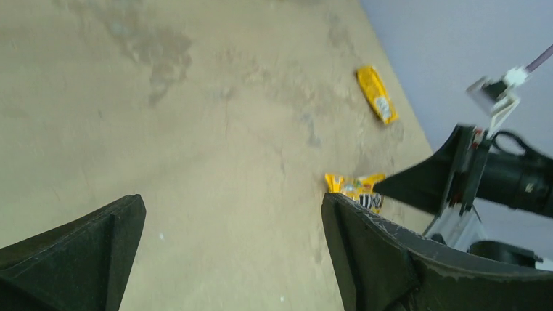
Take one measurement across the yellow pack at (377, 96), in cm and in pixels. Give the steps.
True span ≈ 11.8 cm
Edges: (362, 66), (391, 121)
Apparent span = √((391 - 362)² + (121 - 66)²) = 62 px
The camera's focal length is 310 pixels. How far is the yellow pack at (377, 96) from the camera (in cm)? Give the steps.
Depth = focal length · true span / apparent span = 310 · 11.8 / 62 = 59.0 cm
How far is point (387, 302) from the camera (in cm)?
8.3
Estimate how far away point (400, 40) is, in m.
0.70
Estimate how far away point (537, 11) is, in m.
0.53
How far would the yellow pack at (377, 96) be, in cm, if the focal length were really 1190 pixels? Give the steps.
Depth = focal length · true span / apparent span = 1190 · 11.8 / 62 = 226.5 cm
